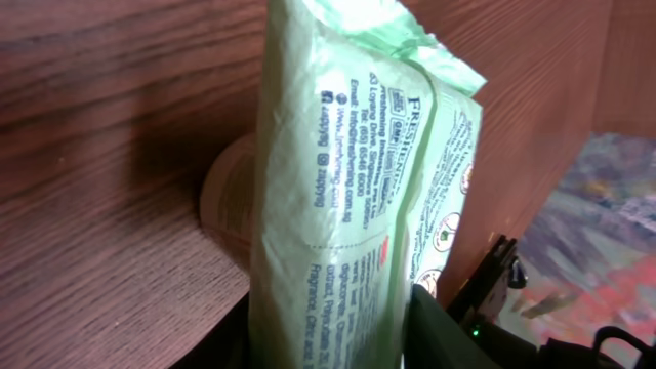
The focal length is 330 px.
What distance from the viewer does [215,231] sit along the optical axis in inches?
5.65

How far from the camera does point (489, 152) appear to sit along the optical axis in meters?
0.357

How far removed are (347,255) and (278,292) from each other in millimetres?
15

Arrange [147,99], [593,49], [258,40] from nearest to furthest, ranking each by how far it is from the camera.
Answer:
[147,99] → [258,40] → [593,49]

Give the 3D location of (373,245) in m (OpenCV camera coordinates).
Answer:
(0.009, 0.012, 0.068)

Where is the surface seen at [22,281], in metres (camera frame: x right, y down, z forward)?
(-0.107, 0.034, 0.116)

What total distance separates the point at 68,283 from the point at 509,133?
1.360 ft

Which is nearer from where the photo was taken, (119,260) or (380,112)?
(380,112)

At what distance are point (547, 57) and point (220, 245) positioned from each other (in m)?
0.452

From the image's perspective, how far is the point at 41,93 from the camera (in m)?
0.107

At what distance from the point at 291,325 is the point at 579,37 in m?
0.602

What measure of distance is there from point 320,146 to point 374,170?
0.042 ft

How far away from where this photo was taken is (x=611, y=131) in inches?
25.17

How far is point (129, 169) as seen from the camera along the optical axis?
13.0cm

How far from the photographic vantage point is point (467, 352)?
0.062 meters

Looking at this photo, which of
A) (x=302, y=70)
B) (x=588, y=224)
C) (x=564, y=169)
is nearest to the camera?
(x=302, y=70)

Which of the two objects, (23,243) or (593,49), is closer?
(23,243)

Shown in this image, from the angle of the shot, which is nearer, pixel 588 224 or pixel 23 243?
pixel 23 243

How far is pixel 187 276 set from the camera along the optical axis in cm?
15.7

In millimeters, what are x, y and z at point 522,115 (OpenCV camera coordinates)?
(231, -84, 394)

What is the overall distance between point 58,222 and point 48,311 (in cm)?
3.4

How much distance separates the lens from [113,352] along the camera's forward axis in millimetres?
142

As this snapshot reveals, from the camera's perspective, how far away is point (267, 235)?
61 millimetres
